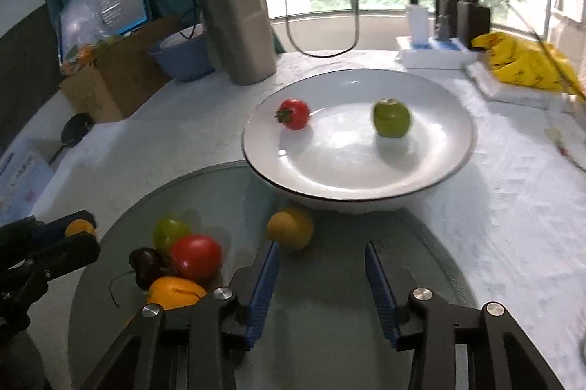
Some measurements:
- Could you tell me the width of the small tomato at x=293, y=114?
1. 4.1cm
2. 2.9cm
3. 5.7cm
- 2
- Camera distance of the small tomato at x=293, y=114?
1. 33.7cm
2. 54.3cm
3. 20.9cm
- 3
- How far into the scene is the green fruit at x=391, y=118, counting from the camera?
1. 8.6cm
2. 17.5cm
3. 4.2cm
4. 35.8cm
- 2
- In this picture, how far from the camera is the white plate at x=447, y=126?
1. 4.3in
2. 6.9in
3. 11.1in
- 2
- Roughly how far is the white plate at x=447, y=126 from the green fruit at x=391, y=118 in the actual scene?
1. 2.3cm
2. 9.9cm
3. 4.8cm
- 3
